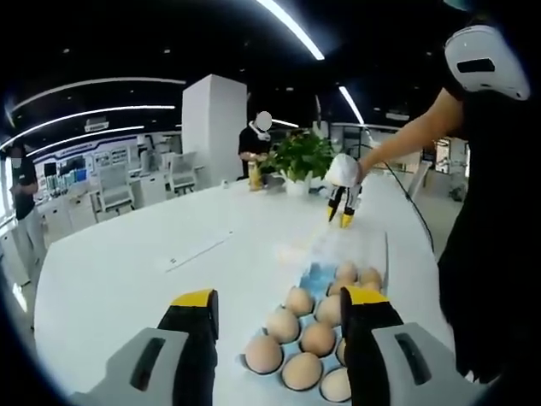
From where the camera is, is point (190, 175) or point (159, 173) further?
point (190, 175)

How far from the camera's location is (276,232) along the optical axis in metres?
0.515

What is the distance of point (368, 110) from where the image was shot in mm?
3849

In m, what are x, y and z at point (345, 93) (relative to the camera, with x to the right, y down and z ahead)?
(1.636, -2.419, 3.223)

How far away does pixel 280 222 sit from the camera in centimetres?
58.3

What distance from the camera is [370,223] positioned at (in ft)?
1.799

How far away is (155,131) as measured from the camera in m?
4.126

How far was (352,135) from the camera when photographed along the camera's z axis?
17.233 feet

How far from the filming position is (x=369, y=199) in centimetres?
81.9

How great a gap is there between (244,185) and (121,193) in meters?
1.821

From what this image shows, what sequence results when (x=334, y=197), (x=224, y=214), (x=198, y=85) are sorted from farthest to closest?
(x=198, y=85) → (x=224, y=214) → (x=334, y=197)

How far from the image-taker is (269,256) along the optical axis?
39.7cm

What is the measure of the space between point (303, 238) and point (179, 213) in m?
0.530

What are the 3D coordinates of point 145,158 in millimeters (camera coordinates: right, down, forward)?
(-2062, -737, 2418)

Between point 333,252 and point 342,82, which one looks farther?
point 342,82

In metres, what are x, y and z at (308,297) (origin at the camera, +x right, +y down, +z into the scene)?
(0.051, 0.130, 0.221)

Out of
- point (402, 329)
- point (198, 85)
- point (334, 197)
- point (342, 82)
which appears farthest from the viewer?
point (342, 82)

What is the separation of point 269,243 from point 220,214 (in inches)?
11.13

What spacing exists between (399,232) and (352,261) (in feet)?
0.927

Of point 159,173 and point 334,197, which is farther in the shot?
point 159,173

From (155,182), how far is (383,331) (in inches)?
101.35

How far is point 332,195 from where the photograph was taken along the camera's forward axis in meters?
0.476
